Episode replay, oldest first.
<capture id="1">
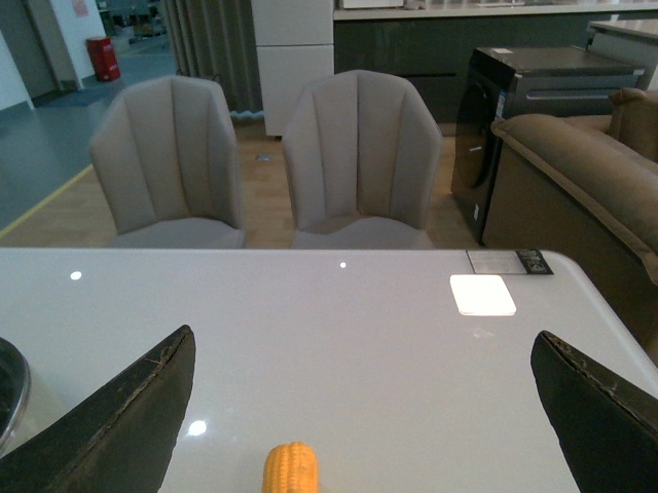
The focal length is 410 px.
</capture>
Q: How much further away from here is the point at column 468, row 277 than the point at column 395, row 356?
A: roughly 14.5 centimetres
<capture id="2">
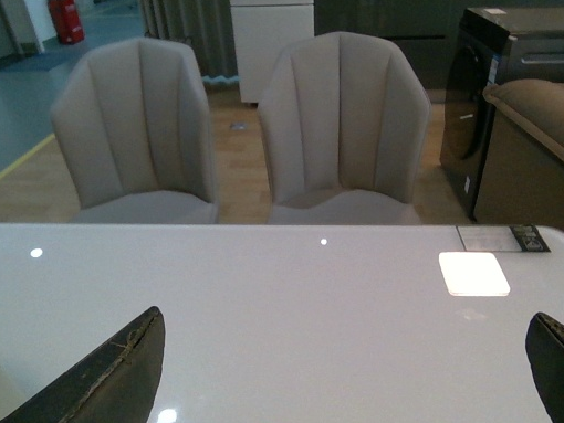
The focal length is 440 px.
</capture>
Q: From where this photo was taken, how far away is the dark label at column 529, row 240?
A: roughly 70.2 centimetres
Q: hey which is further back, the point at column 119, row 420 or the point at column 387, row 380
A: the point at column 387, row 380
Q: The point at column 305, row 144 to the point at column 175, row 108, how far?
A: roughly 38.1 centimetres
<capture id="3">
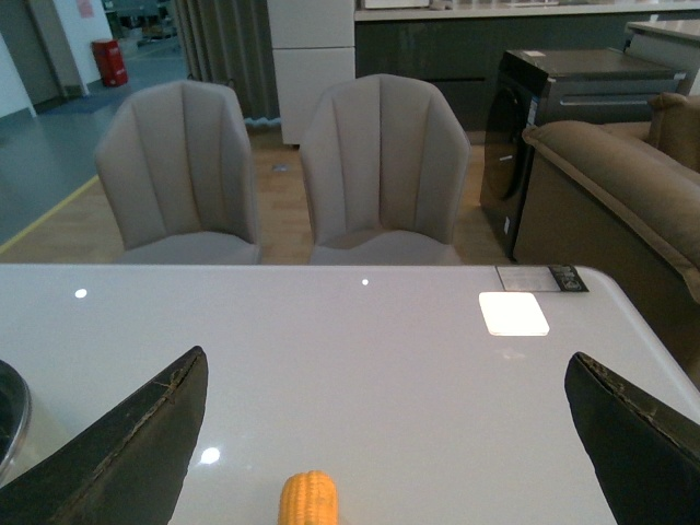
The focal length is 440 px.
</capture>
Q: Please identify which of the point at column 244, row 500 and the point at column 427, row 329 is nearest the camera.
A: the point at column 244, row 500
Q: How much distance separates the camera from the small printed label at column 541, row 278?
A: roughly 73.7 centimetres
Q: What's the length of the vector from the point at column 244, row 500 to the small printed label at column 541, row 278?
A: roughly 57.2 centimetres
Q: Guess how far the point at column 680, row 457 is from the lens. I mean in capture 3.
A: roughly 6.9 centimetres
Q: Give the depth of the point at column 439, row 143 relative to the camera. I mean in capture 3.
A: roughly 115.5 centimetres
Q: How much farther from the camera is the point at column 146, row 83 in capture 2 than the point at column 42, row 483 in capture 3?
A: 120.3 centimetres
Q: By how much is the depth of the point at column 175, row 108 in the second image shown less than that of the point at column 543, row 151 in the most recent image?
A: 31.0 centimetres
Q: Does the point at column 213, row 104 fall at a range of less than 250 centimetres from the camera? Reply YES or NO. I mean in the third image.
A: YES
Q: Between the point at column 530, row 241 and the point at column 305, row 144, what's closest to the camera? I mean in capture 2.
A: the point at column 530, row 241
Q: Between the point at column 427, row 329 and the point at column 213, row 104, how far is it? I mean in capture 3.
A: roughly 89.9 centimetres
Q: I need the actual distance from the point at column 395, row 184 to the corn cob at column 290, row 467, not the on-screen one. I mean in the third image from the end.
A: roughly 102.3 centimetres
